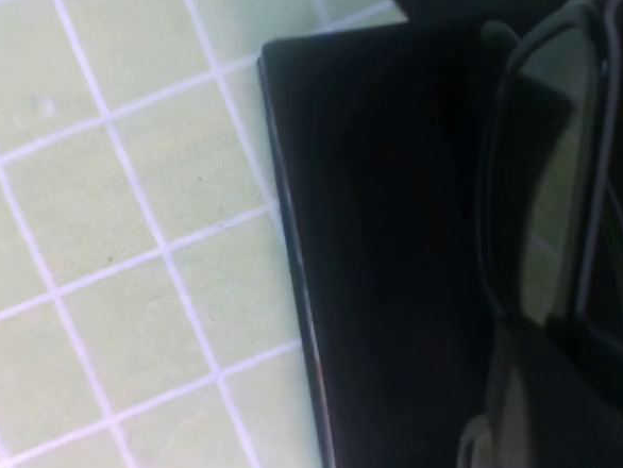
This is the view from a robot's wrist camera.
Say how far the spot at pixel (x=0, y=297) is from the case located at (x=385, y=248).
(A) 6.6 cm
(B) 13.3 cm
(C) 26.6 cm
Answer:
(B) 13.3 cm
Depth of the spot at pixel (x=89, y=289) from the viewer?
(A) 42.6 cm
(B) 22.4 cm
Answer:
(B) 22.4 cm
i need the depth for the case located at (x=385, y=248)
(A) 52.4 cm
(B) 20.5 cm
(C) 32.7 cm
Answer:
(B) 20.5 cm
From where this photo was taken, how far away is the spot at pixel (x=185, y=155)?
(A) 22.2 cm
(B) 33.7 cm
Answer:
(A) 22.2 cm
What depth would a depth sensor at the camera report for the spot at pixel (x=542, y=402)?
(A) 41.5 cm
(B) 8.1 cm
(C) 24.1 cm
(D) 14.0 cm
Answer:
(B) 8.1 cm
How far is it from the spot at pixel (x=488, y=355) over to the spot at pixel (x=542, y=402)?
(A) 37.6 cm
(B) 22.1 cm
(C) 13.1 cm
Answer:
(C) 13.1 cm
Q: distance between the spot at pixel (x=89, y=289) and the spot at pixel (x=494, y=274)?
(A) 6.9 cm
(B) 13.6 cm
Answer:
(B) 13.6 cm
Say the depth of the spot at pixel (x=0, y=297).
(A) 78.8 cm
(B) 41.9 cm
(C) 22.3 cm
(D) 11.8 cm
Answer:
(C) 22.3 cm
